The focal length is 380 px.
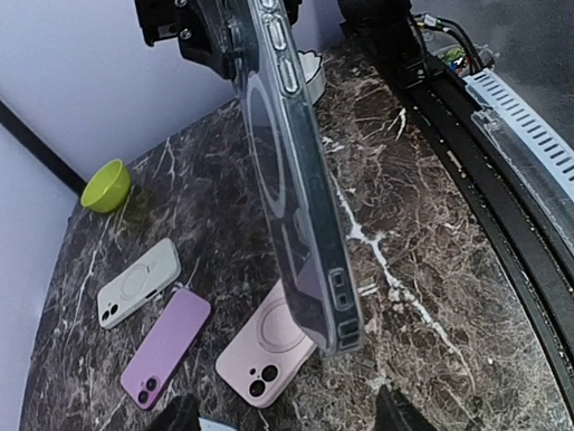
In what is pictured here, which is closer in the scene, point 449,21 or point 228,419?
point 228,419

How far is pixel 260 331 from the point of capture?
13.90 inches

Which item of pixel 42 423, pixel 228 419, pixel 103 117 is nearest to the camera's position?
pixel 228 419

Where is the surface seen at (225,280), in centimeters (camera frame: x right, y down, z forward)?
(-7.1, 7.5, 43.1)

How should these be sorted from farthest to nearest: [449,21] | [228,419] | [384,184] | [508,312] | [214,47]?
[449,21] → [384,184] → [228,419] → [508,312] → [214,47]

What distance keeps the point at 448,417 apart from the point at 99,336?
1.487 feet

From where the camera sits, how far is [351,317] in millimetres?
106

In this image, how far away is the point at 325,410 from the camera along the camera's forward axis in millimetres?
288

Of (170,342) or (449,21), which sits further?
(449,21)

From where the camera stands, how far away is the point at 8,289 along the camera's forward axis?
1.926 ft

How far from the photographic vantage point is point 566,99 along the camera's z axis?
337 mm

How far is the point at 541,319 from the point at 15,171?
3.112ft

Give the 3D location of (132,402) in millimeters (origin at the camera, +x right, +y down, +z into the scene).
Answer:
(-178, 218, 384)

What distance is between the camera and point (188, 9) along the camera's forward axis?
0.591ft

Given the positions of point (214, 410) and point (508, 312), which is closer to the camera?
point (508, 312)

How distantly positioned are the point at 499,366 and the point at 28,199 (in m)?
0.891

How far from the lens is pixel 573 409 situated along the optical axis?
19.3 centimetres

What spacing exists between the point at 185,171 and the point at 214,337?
1.074 feet

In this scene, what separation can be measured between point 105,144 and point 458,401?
0.873 m

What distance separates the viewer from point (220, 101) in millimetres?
802

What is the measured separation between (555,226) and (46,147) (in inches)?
38.92

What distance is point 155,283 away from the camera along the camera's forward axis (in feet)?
1.559

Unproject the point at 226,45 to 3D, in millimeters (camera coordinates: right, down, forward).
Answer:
(-25, -71, 148)
